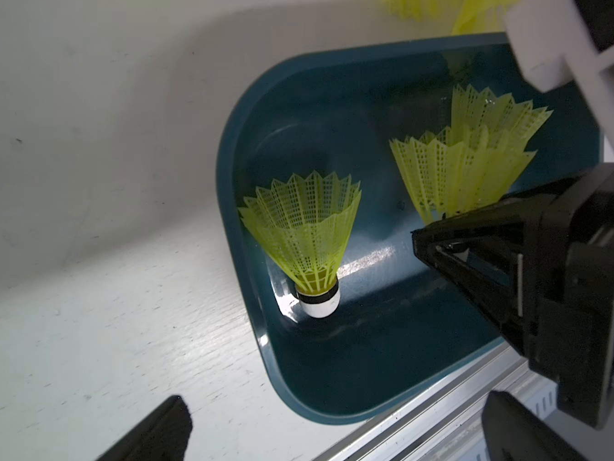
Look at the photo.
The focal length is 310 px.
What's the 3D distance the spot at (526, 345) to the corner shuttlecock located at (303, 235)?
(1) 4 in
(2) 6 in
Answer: 1
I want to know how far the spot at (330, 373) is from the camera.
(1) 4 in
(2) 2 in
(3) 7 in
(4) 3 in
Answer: 3
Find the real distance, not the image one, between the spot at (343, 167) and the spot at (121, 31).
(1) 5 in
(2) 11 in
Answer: 1
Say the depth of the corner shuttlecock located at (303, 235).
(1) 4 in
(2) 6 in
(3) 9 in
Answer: 2
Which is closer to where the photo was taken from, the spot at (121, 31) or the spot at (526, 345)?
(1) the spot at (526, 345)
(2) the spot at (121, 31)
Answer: 1
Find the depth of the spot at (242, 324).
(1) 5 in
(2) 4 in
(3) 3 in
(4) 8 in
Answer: 4
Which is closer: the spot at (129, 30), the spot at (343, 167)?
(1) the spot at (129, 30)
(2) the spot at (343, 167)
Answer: 1
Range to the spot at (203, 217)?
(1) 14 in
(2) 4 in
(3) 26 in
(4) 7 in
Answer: 4
